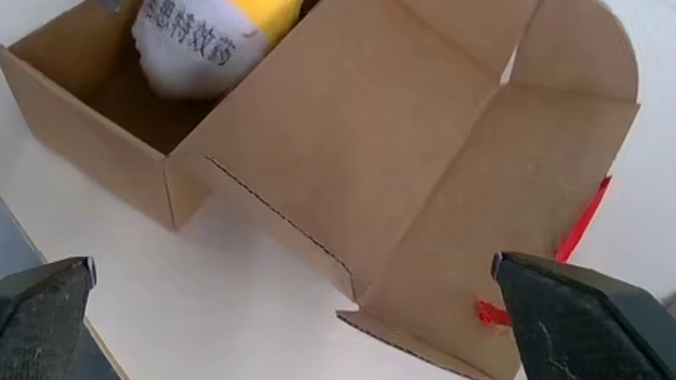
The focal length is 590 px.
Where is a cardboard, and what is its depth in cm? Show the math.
Pixel: (377, 144)
Endpoints: (310, 15), (560, 241)
Apparent size = sqrt((560 - 310)^2 + (241 - 15)^2) = 337 px
Actual size: about 14.3 cm
Depth = focal length * actual size / apparent size = 590 * 14.3 / 337 = 25.0 cm
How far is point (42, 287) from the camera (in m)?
0.082
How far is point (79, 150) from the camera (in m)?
0.265
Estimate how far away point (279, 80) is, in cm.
23.6
